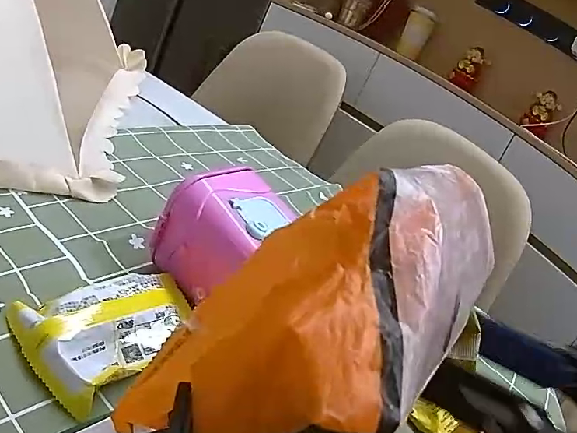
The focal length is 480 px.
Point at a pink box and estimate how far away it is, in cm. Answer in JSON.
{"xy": [215, 216], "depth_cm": 28.8}
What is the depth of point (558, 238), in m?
0.92
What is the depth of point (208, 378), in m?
0.10
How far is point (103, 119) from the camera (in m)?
0.51
